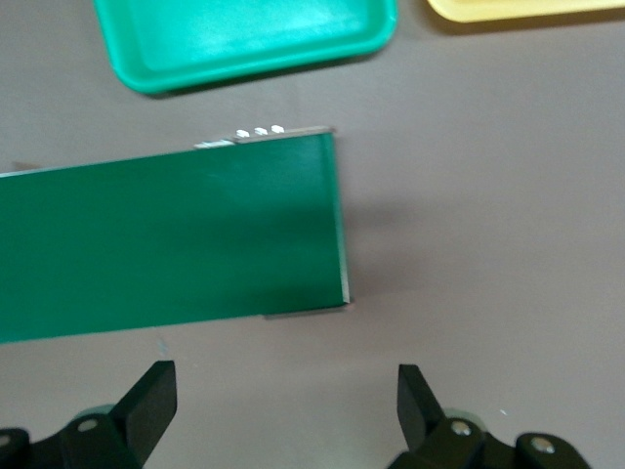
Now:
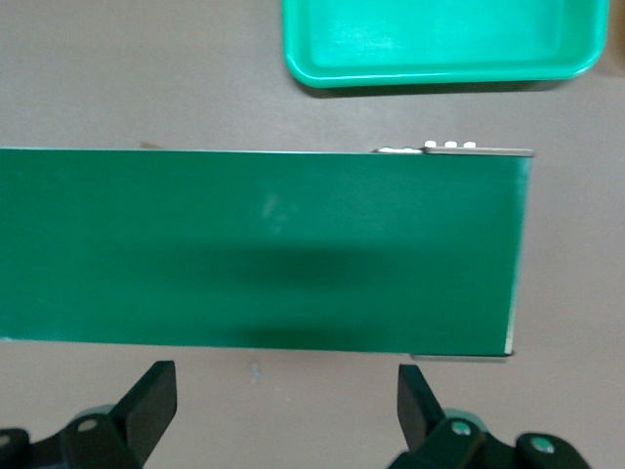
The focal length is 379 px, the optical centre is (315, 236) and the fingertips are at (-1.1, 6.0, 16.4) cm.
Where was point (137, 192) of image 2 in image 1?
out of view
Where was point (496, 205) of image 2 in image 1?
[308, 179]
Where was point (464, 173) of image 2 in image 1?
[274, 155]
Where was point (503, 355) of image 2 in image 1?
[342, 305]
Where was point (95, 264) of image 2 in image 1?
out of view
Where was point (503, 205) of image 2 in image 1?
[314, 178]
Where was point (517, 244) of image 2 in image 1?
[334, 209]
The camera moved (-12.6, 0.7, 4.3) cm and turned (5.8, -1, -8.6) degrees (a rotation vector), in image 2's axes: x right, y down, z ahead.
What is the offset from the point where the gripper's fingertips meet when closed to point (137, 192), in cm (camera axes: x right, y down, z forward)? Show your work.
In image 1: out of view, so can't triangulate
Depth by eye: about 27.6 cm
Right of the camera = (x - centre x) * depth / focal length = (137 - 315) * 27.6 / 379 = -13.0 cm
Down from the camera = (y - centre y) * depth / focal length = (192 - 236) * 27.6 / 379 = -3.2 cm
From the fingertips = (right, down, depth) - fingertips = (-13.0, -3.2, 27.6) - (-1.1, 6.0, 16.4) = (-11.9, -9.2, 11.2) cm
Would the fingertips close on that exact spot? no
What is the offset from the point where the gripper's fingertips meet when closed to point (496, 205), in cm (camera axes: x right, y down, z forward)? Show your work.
In image 1: (308, 179)
Lens distortion: small
Without the rotation = (308, 179) rotated by (-5.8, 1, 8.6) degrees = (320, 218)
Shift in x = 320 - 496 = -176 px
Pixels from centre = 320 - 315 = 5 px
Depth = (focal length * move right - pixels from centre * move ahead) / shift = (379 * (-12.6) - 5 * 4.3) / (-176) = (-4775.4 - 21.5) / (-176) = -4796.9 / (-176) = 27.3 cm
Right of the camera: about 13.2 cm
Down from the camera: about -2.2 cm
From the fingertips = (right, down, depth) - fingertips = (13.2, -2.2, 27.3) - (-1.1, 6.0, 16.4) = (14.3, -8.2, 10.9) cm
Would the fingertips close on that exact spot? no
